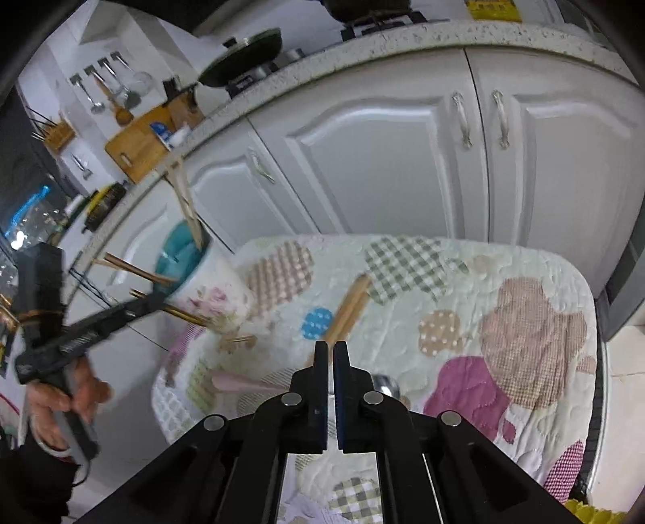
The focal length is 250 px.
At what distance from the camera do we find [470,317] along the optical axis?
8.16 inches

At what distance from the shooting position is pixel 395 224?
0.56 m

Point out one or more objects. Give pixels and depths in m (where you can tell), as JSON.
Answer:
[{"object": "holder", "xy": [190, 250], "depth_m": 0.340}, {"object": "spoon bowl", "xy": [385, 387]}, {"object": "pink handle", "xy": [242, 383], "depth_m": 0.272}]

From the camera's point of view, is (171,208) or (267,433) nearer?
(267,433)

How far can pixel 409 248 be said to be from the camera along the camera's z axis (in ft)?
0.94

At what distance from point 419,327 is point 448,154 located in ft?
1.10

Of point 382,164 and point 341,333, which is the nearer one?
point 341,333

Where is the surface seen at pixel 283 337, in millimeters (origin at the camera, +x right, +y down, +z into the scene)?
(-50, 62, 294)

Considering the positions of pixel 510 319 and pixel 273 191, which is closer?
pixel 510 319

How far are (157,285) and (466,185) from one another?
560 mm

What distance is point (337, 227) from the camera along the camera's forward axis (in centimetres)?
64.3

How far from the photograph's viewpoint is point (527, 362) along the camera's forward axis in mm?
154

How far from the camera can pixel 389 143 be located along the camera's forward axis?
0.39 meters

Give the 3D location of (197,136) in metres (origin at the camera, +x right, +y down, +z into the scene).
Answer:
(-0.309, -0.362, 0.465)

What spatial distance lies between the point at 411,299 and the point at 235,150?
52.8cm

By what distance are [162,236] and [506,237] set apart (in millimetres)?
987

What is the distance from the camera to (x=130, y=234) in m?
0.58

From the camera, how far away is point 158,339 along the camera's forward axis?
0.69 metres
